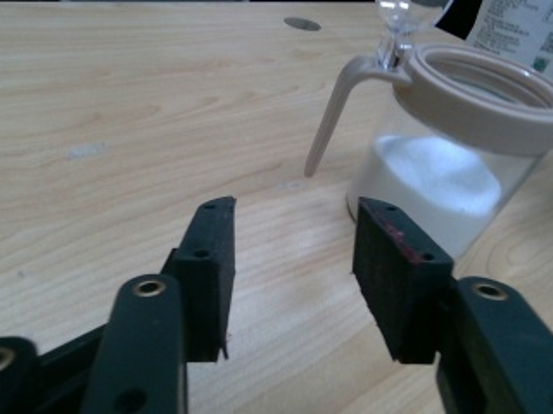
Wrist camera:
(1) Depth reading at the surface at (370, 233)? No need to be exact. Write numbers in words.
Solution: nine centimetres
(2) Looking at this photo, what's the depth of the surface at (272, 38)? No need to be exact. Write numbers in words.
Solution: forty-three centimetres
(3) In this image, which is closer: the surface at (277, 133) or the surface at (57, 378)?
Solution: the surface at (57, 378)
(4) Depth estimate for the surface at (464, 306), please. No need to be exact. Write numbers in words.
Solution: seven centimetres
